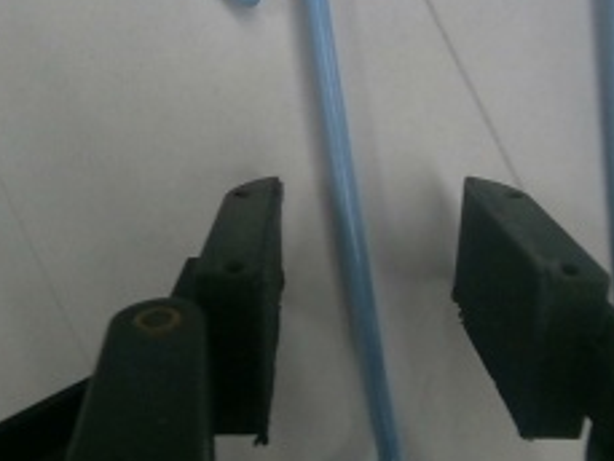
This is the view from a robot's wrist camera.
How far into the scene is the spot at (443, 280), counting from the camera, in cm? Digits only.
11.5
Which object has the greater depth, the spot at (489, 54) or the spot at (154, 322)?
spot at (489, 54)
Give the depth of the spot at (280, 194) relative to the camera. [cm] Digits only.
10.8
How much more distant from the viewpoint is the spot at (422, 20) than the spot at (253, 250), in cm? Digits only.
3.6
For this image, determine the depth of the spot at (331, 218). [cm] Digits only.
11.5
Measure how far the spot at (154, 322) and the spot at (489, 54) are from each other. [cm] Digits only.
8.3
